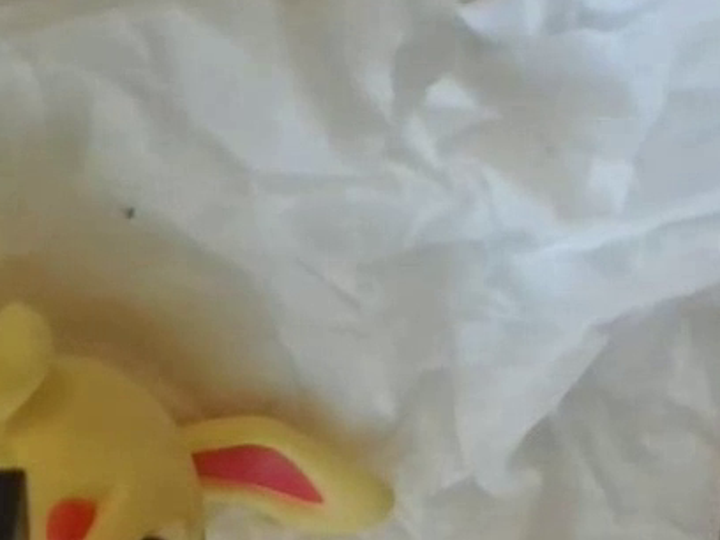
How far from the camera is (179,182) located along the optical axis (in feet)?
0.71

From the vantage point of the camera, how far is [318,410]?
0.25 metres

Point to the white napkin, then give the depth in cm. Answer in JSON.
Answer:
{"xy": [503, 226], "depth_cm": 23.3}

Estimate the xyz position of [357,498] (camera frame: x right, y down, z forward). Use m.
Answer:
(-0.001, 0.044, 0.251)

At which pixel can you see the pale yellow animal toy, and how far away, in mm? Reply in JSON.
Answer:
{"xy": [87, 436], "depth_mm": 204}

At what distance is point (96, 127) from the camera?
0.21 meters

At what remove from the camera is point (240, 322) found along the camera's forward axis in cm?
23.6

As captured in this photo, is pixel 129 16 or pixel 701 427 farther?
pixel 701 427

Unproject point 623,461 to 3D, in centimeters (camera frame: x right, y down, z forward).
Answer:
(5.3, 4.0, 27.6)

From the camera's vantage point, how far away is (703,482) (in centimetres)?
28.4

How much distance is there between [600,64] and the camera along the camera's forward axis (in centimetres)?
21.4

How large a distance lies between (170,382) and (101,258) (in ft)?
0.10

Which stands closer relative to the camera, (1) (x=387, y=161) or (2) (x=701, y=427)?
(1) (x=387, y=161)

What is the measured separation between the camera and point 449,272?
0.24 m

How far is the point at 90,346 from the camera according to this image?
231 mm

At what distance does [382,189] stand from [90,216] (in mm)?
50

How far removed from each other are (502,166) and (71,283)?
2.99 inches

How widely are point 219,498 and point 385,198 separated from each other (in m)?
0.07
